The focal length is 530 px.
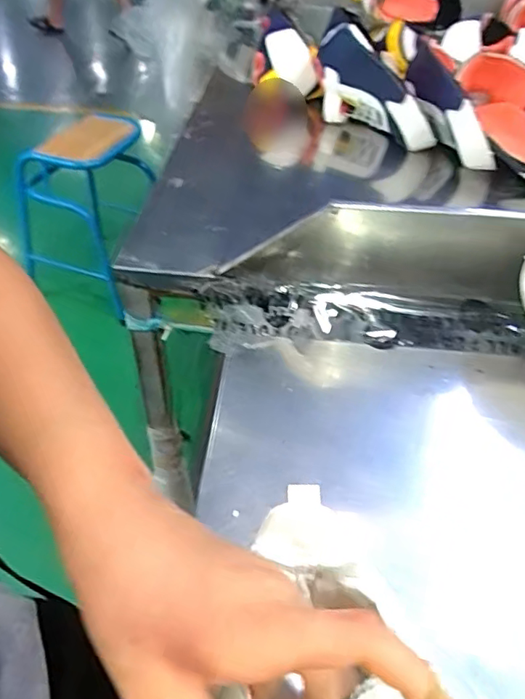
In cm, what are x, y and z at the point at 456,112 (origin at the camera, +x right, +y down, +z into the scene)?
(25.2, -30.8, 66.9)

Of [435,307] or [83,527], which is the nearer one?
[83,527]

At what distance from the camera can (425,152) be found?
30.08 inches

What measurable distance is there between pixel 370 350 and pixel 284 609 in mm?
300

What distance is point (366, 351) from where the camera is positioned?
468 millimetres

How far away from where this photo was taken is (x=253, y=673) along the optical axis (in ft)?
0.62

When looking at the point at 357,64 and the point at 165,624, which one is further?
the point at 357,64

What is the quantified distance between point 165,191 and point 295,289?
248 mm

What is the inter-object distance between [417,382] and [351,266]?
126 millimetres

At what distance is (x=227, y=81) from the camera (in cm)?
177.7

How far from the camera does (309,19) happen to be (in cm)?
147.8

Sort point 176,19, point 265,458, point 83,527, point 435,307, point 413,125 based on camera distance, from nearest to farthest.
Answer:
point 83,527 < point 265,458 < point 435,307 < point 413,125 < point 176,19

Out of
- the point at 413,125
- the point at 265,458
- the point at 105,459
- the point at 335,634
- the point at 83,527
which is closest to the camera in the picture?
the point at 335,634

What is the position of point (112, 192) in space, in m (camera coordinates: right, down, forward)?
(-0.547, -0.575, 1.925)

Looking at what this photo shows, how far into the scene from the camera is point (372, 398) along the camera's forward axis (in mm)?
432

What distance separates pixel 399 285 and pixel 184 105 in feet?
5.55

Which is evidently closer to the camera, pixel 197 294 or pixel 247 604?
pixel 247 604

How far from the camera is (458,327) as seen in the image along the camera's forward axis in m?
0.49

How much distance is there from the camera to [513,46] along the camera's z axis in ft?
2.49

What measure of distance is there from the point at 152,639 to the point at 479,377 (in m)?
0.36

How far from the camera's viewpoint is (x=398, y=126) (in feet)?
2.43

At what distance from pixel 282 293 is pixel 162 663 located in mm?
359

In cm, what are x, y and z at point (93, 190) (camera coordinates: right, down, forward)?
(-62.4, -58.9, 194.3)
